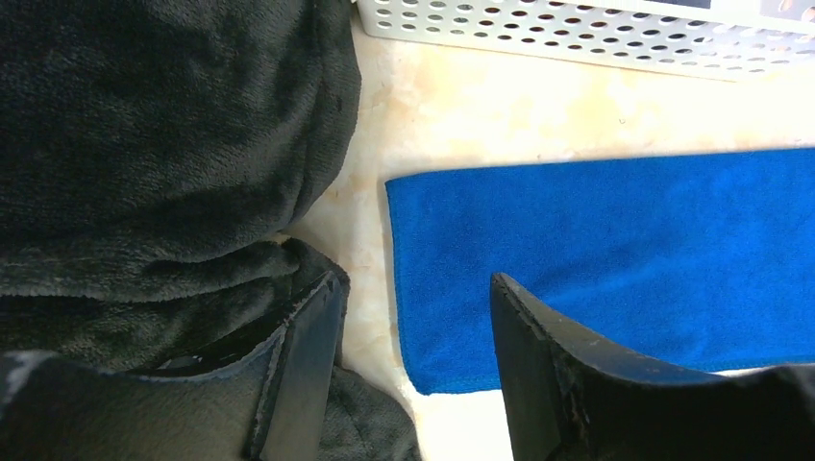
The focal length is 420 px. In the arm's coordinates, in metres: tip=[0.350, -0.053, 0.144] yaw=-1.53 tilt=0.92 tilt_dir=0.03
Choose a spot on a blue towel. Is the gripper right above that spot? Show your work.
Blue towel: at (660, 245)
Where the gripper would land: (412, 270)
Gap right in the image ≈ 0.168 m
Gap up in the image ≈ 0.017 m
Image right, in the arm's axes = (cos(yaw), sin(yaw)) = (cos(-1.53), sin(-1.53)) = (0.041, -0.999)
Image up, in the arm's axes = (-sin(yaw), cos(yaw)) = (0.999, 0.041)
Move = gap right · image right + gap up · image up = 0.168 · (0.041, -0.999) + 0.017 · (0.999, 0.041) = (0.024, -0.167) m
New position = tip + move = (0.350, -0.053) + (0.024, -0.167) = (0.374, -0.220) m
Length of the move = √(0.024² + (-0.167)²) = 0.169 m
Lined up (within 0.02 m)? 0.169 ≥ 0.02, so no
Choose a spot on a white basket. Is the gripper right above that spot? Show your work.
White basket: at (720, 42)
Where the gripper would land: (412, 270)
Gap right in the image ≈ 0.170 m
Gap up in the image ≈ 0.129 m
Image right, in the arm's axes = (cos(yaw), sin(yaw)) = (cos(-1.53), sin(-1.53)) = (0.041, -0.999)
Image up, in the arm's axes = (-sin(yaw), cos(yaw)) = (0.999, 0.041)
Move = gap right · image right + gap up · image up = 0.170 · (0.041, -0.999) + 0.129 · (0.999, 0.041) = (0.136, -0.165) m
New position = tip + move = (0.350, -0.053) + (0.136, -0.165) = (0.486, -0.218) m
Length of the move = √(0.136² + (-0.165)²) = 0.214 m
Lined up (within 0.02 m)? 0.214 ≥ 0.02, so no
